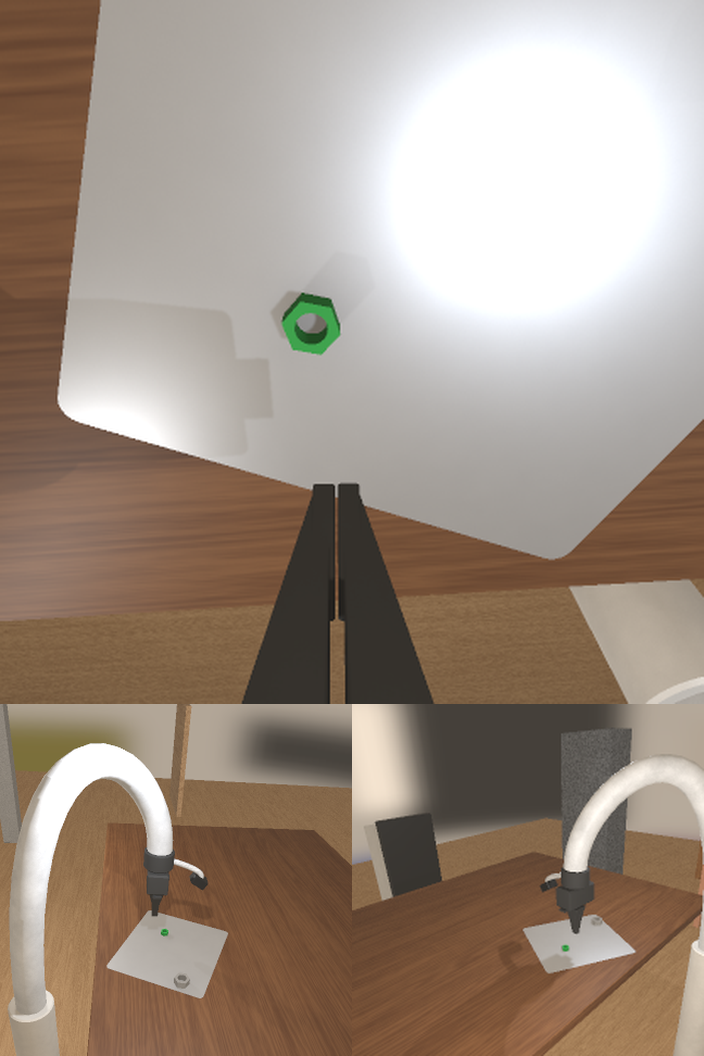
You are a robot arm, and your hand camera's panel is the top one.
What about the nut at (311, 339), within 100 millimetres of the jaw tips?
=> yep
